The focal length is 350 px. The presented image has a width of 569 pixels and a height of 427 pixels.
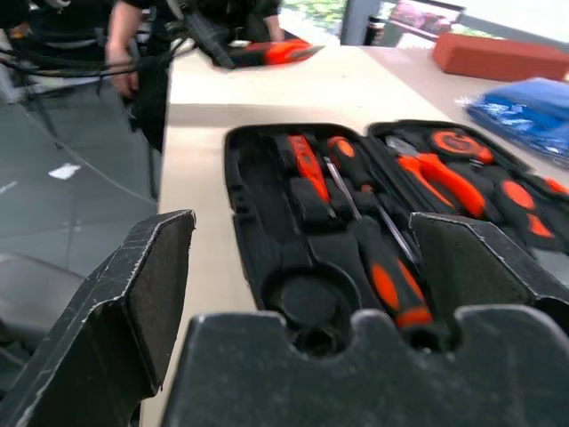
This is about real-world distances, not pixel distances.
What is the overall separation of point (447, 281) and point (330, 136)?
319mm

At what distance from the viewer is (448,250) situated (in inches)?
3.22

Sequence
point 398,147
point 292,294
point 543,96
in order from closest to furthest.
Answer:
point 292,294, point 398,147, point 543,96

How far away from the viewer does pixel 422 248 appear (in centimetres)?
9.6

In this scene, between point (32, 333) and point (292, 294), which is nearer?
point (292, 294)

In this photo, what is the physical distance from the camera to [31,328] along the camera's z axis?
0.332 metres

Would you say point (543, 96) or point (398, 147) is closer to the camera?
point (398, 147)

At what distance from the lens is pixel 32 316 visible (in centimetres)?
33.9

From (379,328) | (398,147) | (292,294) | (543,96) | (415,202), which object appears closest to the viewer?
(379,328)

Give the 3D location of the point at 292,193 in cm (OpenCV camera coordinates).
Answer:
(1.0, -1.7, 30.3)

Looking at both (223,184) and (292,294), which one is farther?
(223,184)

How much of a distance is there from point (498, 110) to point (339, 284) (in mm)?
393

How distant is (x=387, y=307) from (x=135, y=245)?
18.4 cm

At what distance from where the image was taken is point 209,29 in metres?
0.306

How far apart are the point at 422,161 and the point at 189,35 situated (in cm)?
24.8

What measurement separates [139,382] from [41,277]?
38.8 centimetres

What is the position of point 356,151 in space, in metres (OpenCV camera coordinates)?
(0.078, -0.063, 0.358)

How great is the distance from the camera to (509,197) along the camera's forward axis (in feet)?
0.990

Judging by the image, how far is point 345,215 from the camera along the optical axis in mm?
285

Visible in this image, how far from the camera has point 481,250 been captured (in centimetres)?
6.9

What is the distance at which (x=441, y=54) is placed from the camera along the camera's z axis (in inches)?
26.66

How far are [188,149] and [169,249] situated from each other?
324 millimetres

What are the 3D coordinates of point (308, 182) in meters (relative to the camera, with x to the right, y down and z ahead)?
(0.024, -0.027, 0.311)
